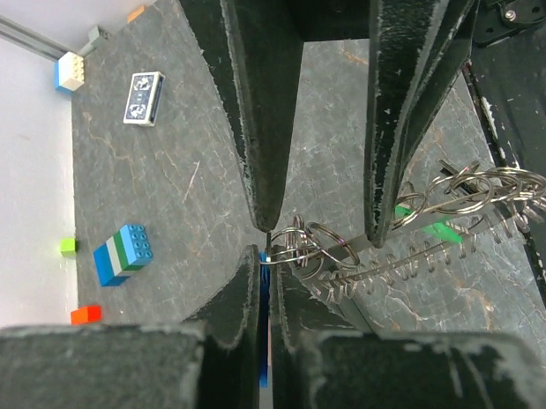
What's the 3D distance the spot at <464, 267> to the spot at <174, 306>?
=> 39.9 cm
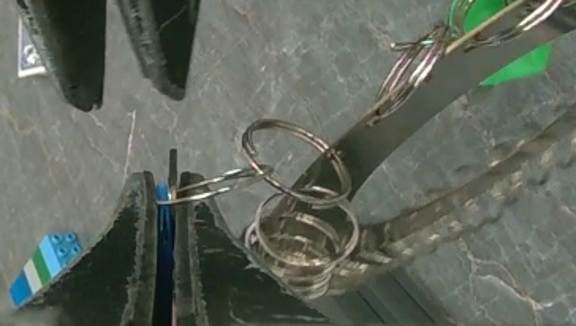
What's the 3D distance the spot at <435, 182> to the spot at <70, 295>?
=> 37.7 cm
